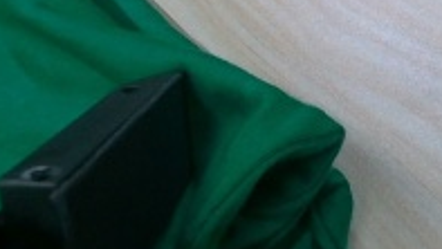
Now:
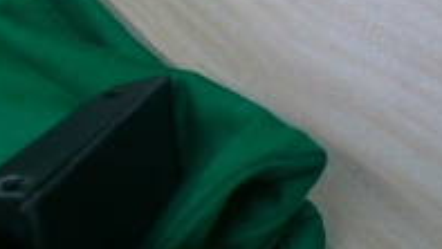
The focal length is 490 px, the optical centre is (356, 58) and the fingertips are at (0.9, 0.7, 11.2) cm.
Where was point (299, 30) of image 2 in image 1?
[340, 19]
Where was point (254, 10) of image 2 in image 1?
out of view
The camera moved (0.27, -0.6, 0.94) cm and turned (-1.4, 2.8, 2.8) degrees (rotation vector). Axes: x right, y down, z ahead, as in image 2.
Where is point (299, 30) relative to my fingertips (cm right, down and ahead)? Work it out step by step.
In image 1: (340, 19)
Lens distortion: small
Without the rotation = (340, 19) rotated by (1.4, -2.8, -2.8) degrees = (314, 8)
Parallax in y = 8 - 30 = -22 px
Pixels from centre = 8 - 58 = -50 px
Depth = (focal length · move down - pixels from centre · move ahead) / parallax = (490 · (-0.6) - (-50) · 0.94) / (-22) = (-294 - (-47)) / (-22) = -247 / (-22) = 11.2 cm
Right of the camera = (x - centre x) · depth / focal length = (299 - 356) · 11.2 / 490 = -1.3 cm
Down from the camera = (y - centre y) · depth / focal length = (30 - 58) · 11.2 / 490 = -0.6 cm
From the fingertips = (right, down, depth) - fingertips = (-1.3, -0.6, 11.2) - (0.9, 0.7, 11.2) = (-2.2, -1.3, 0.0) cm
Between the fingers? maybe
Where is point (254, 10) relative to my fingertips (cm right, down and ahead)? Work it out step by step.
In image 1: out of view, so can't triangulate
Estimated depth ≈ 12.3 cm
Right of the camera = (x - centre x) · depth / focal length = (254 - 356) · 12.3 / 490 = -2.6 cm
Down from the camera = (y - centre y) · depth / focal length = (10 - 58) · 12.3 / 490 = -1.2 cm
From the fingertips = (right, down, depth) - fingertips = (-2.6, -1.2, 12.3) - (0.9, 0.7, 11.2) = (-3.5, -1.9, 1.1) cm
Between the fingers? no
